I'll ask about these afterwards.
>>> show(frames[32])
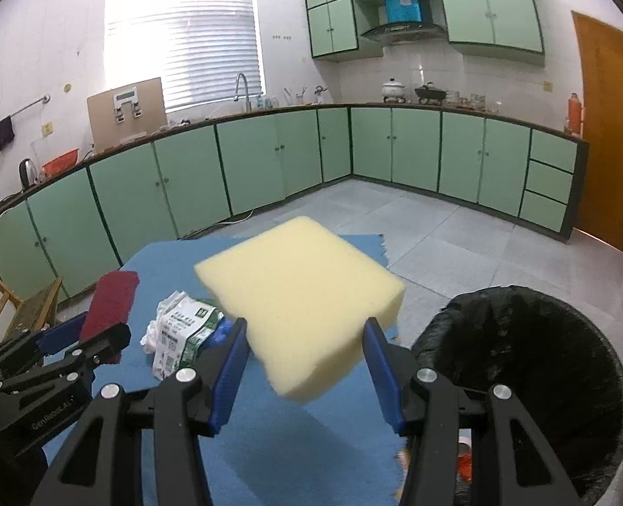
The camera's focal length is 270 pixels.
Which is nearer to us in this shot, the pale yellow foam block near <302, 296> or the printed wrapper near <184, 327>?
The pale yellow foam block

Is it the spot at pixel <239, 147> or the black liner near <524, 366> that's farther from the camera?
The spot at pixel <239, 147>

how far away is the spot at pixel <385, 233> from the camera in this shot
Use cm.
156.3 centimeters

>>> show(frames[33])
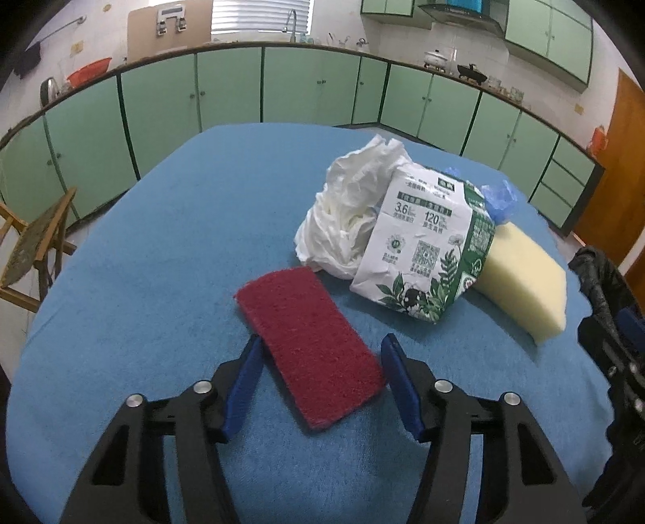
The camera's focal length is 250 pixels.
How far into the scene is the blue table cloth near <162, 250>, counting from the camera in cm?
15.8 centimeters

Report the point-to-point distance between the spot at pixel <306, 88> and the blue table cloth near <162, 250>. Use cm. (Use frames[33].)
178.3 centimeters

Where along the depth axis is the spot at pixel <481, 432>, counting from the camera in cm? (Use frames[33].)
5.8 centimeters

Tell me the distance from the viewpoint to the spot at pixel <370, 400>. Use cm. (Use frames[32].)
23.3 centimeters

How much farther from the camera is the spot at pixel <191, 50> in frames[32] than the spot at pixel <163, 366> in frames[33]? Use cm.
142.5 centimeters

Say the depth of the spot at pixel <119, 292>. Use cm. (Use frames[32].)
17.0 centimeters

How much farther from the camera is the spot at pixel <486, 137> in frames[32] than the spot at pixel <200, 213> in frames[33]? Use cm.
128.1 centimeters

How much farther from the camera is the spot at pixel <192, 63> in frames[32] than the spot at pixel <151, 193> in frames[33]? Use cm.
138.1 centimeters

